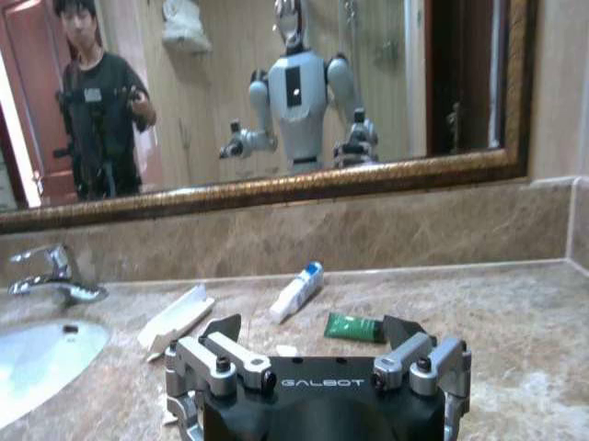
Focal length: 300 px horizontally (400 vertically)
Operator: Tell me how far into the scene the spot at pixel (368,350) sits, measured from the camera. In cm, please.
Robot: 44.8 centimeters
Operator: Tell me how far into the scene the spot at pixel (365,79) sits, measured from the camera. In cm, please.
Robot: 286.7 centimeters
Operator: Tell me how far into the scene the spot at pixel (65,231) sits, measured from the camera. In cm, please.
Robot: 82.4 centimeters
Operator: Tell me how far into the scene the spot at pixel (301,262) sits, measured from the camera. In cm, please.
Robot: 68.9 centimeters
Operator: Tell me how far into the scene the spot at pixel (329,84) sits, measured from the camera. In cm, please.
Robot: 143.1 centimeters
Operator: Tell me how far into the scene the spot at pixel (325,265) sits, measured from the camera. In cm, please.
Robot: 67.8 centimeters
